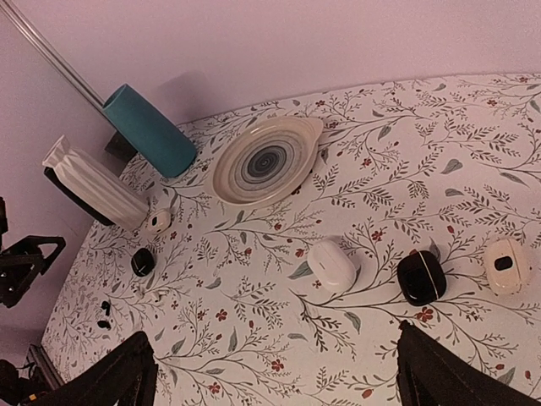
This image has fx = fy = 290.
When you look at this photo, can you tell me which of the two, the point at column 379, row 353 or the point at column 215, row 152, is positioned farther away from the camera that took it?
point at column 215, row 152
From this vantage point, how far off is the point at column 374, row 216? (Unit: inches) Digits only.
12.9
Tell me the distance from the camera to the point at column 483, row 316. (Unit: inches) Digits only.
8.1
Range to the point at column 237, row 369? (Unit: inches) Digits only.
11.7
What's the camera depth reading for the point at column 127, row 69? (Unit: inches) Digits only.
24.5
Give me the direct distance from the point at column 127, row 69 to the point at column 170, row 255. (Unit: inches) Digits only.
19.5
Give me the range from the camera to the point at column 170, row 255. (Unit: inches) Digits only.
18.3
